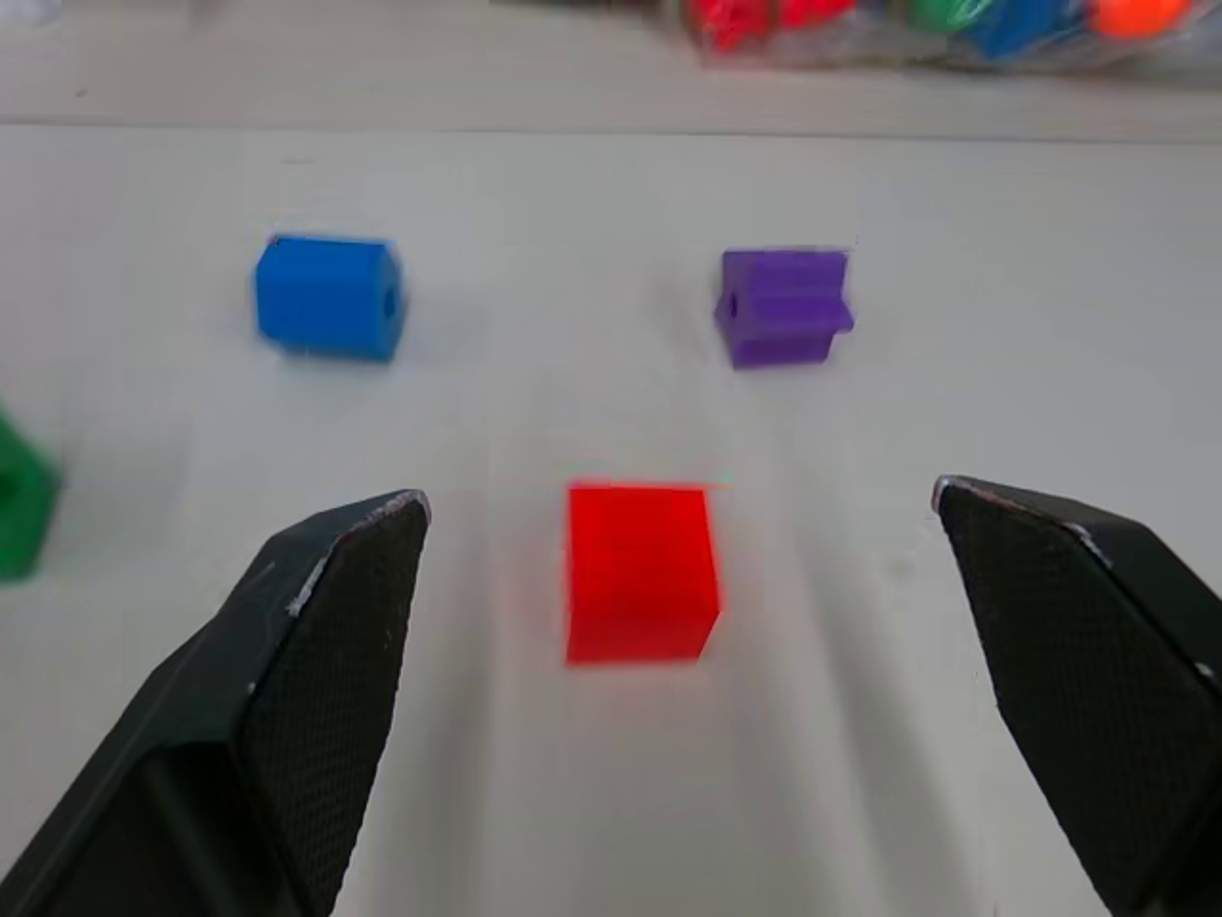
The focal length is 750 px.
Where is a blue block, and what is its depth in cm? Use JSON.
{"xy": [329, 298], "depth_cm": 19.7}
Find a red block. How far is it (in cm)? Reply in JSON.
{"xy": [642, 572], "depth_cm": 15.2}
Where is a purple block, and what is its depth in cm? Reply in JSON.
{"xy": [781, 306], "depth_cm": 21.1}
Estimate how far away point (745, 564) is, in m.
0.181
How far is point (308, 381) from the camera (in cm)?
20.5
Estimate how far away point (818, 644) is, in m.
0.170
